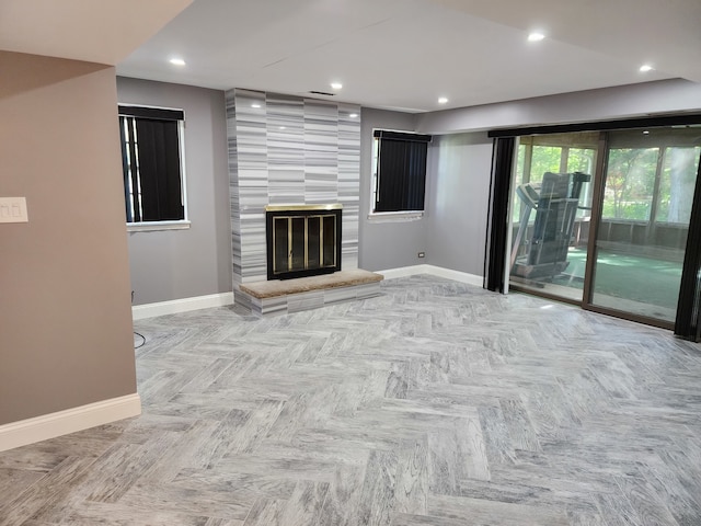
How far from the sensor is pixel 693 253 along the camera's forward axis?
4281 mm

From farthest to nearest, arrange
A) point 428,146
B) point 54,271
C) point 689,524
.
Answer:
point 428,146 → point 54,271 → point 689,524

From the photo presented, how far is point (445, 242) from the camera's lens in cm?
682

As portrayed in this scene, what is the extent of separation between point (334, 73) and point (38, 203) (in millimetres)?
2561

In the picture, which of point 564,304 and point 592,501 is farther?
point 564,304

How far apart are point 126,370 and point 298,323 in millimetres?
2068

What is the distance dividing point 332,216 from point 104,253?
3381 mm

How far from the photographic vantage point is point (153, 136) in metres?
4.53

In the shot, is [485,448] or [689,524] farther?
[485,448]

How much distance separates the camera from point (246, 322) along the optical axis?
15.3ft

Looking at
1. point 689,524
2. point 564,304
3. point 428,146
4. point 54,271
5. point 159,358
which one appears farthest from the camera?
point 428,146

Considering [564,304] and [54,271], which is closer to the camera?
[54,271]

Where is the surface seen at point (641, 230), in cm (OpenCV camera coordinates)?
(312, -35, 480)

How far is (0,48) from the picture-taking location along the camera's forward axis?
2.17m

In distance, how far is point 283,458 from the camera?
244cm

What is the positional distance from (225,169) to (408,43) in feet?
9.08

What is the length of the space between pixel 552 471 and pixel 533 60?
9.13 feet

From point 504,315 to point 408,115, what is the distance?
321 centimetres

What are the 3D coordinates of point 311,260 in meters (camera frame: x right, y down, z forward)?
(-0.49, -0.03, 5.64)

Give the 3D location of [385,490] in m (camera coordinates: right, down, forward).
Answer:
(0.17, 1.12, 2.21)

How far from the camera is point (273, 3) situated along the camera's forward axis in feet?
7.54

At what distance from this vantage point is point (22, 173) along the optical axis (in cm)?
233

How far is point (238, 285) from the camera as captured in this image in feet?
17.0
